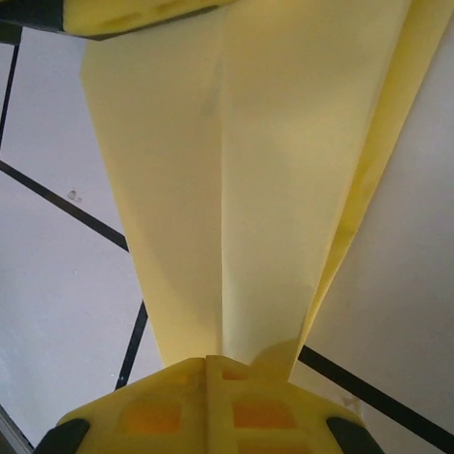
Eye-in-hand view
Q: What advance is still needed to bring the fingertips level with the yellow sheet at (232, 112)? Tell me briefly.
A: About 0.029 meters along the axis.
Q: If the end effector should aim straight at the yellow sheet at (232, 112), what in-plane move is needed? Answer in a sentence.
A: Move 0.007 meters right and 0.058 meters up.
